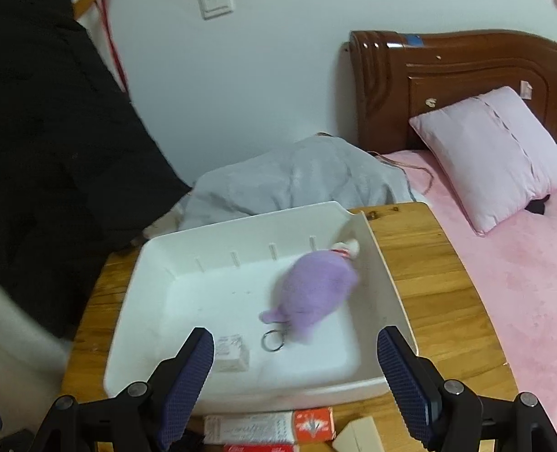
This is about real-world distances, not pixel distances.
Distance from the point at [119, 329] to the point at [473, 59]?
103.2 cm.
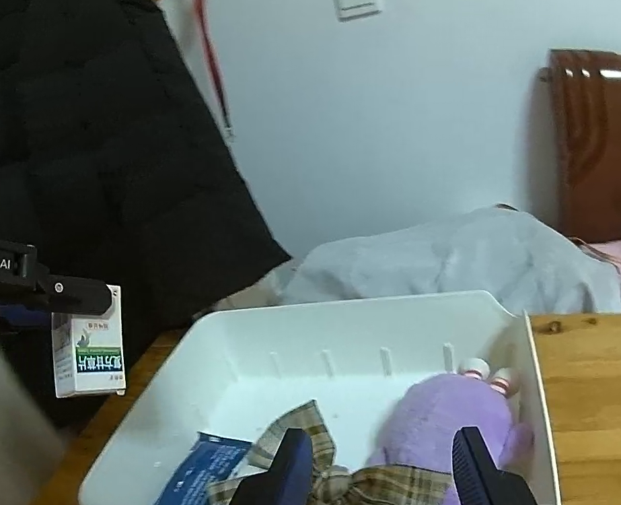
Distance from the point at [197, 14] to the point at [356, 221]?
60.2 cm.
